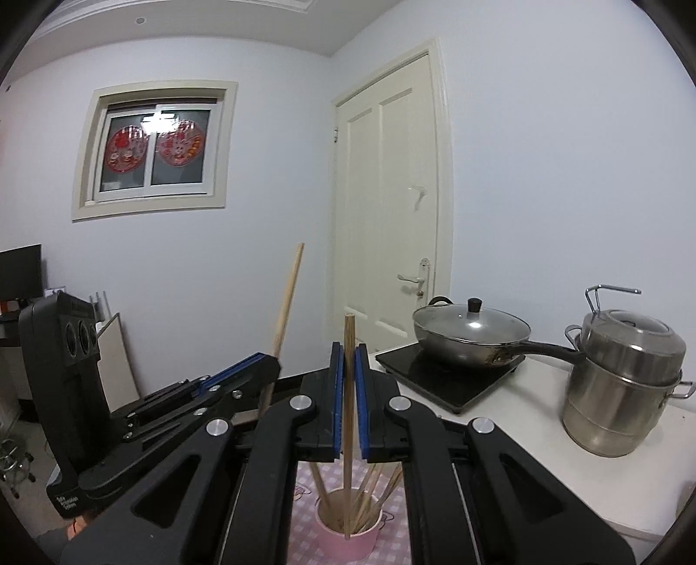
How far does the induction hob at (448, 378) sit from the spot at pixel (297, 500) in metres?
About 0.41 m

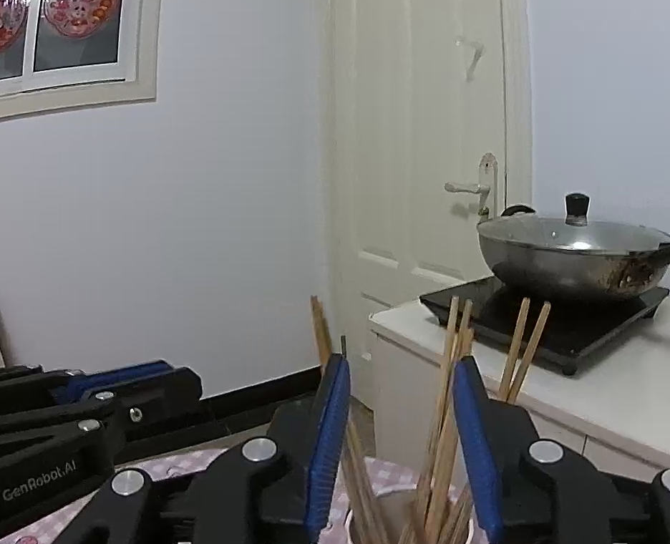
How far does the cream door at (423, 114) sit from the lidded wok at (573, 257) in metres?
About 0.84 m

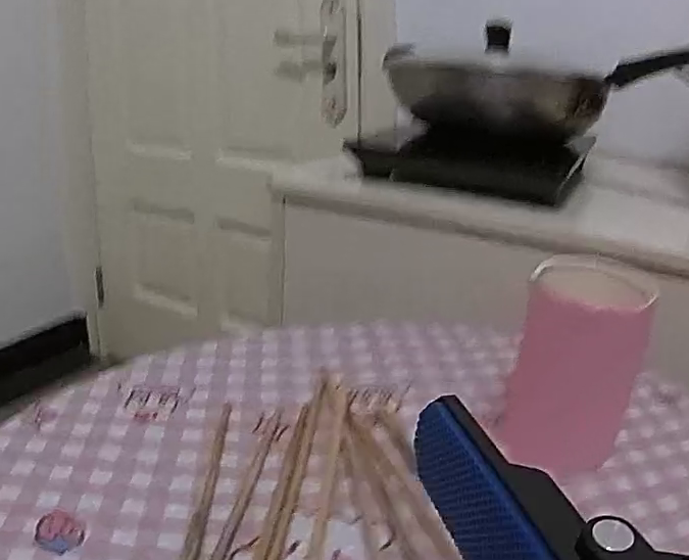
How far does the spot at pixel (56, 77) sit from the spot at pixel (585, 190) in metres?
About 1.41 m

